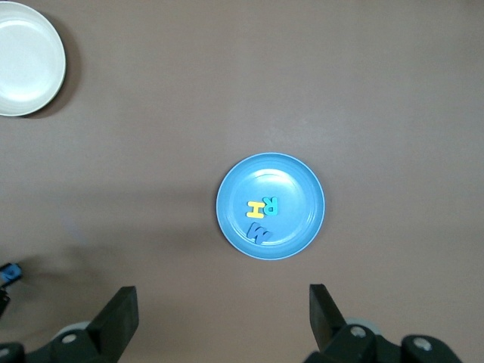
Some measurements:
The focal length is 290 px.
the blue plate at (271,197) depth estimate - 55.0 cm
the blue plate left-right relation to gripper - Right
